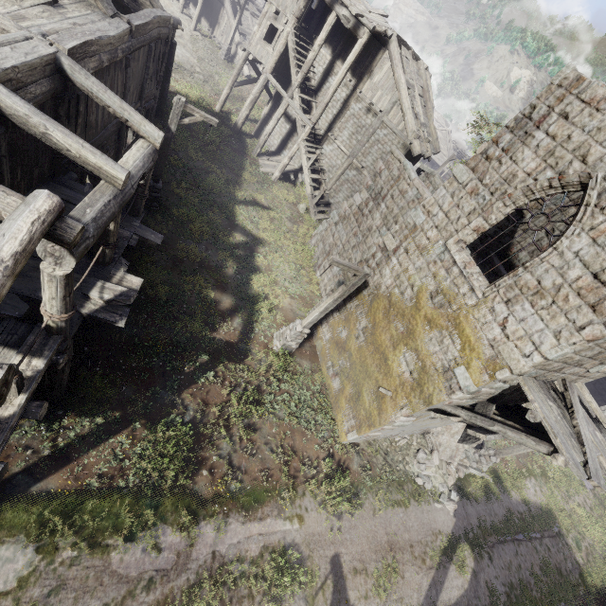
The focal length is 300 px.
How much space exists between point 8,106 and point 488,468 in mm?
20195

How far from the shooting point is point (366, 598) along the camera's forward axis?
8.68m

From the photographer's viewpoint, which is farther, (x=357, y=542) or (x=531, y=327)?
(x=357, y=542)

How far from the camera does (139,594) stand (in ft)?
21.2

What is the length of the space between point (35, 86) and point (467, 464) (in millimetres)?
19007

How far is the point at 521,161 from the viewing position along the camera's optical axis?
7.95 meters

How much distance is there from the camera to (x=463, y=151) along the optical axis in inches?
2997

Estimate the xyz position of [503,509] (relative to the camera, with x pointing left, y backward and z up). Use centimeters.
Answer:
(-877, -1327, -906)

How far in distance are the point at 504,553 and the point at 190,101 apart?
3006 cm

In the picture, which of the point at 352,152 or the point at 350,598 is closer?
the point at 350,598

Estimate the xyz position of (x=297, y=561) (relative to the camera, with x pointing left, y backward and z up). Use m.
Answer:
(0.14, -8.32, -7.11)

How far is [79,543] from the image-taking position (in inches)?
252

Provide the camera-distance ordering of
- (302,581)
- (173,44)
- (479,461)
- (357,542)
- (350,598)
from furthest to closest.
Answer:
(173,44), (479,461), (357,542), (350,598), (302,581)

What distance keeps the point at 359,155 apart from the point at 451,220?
42.1 ft

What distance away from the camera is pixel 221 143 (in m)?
20.1

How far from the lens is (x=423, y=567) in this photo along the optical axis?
10.0 meters

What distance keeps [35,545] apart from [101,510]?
1153 mm

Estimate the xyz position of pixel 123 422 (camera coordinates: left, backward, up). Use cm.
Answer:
(496, -838, -331)

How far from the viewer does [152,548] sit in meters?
6.96

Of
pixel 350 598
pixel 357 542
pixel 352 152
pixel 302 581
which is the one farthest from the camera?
pixel 352 152

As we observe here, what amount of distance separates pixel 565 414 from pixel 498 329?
10.3 feet

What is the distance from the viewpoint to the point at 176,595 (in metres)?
6.74

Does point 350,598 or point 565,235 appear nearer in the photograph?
point 565,235
